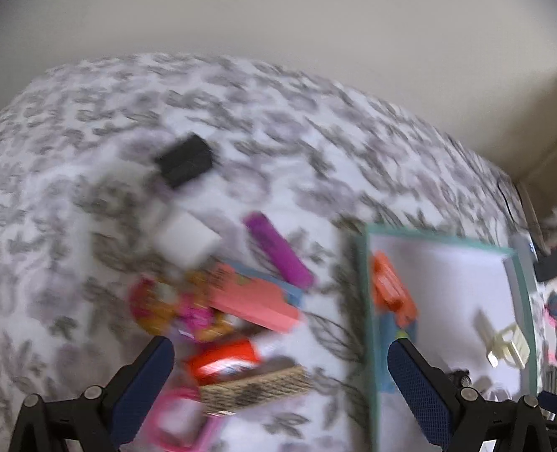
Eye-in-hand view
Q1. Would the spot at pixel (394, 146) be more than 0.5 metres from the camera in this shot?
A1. no

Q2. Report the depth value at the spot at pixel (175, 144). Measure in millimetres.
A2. 235

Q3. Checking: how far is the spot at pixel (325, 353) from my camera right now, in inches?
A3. 7.4

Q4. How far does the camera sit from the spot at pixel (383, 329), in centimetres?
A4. 18.8

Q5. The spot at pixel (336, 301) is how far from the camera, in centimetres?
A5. 21.1

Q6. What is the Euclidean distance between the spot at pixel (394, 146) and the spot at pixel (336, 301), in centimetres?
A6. 25.7

